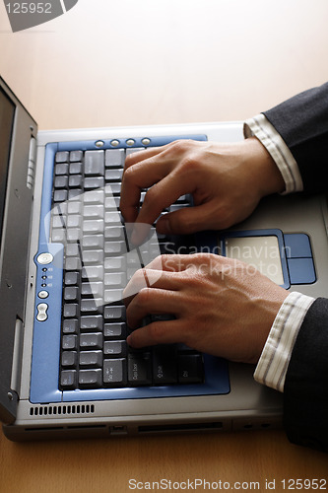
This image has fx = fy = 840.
### Estimate how far the blue keyboard surround at (55, 305) lies from the laptop keyboard at (106, 279) in the physical scene. (Unit: centimetres) Leave out the unit.
4.9

### Give me the range from the camera to the blue keyboard surround at (55, 305). (Unit: centimetres) Leave out the unit.
71.6

### What distance separates the laptop keyboard at (106, 279) from the camera? (Unit: centimetres) Leave out the unit.
72.7

